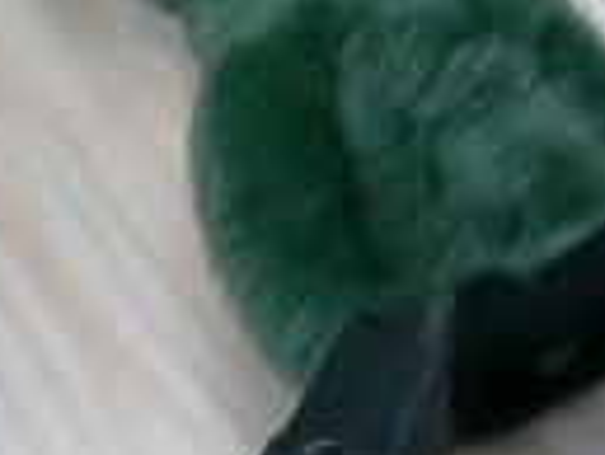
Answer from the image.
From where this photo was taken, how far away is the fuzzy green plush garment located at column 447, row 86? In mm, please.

Around 150 mm

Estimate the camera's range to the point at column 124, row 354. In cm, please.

Around 16.6 cm

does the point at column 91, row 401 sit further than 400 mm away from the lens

No

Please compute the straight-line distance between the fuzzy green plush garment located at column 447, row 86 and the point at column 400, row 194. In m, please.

Around 0.023 m

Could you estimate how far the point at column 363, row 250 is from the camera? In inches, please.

Around 5.3 in

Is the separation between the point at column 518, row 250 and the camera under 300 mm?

Yes

